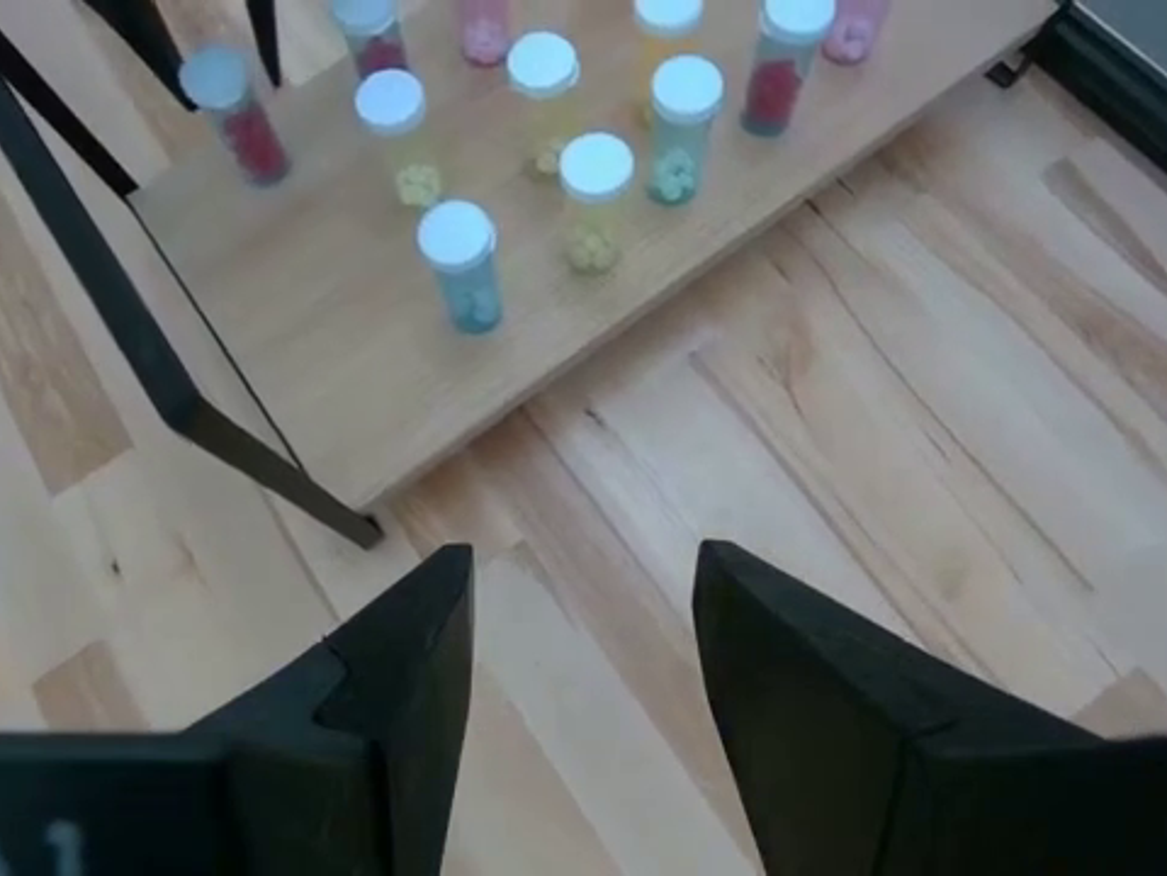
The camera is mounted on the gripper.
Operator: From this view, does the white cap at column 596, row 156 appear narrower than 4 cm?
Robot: yes
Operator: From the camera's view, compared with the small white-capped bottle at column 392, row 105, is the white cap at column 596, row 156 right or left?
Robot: right
